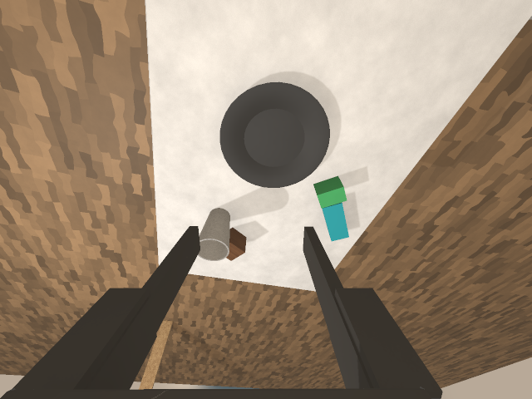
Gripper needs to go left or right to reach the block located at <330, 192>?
right
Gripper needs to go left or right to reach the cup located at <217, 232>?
left
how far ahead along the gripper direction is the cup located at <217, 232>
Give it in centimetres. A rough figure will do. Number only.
23
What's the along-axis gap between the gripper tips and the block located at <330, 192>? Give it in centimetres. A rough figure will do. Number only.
25
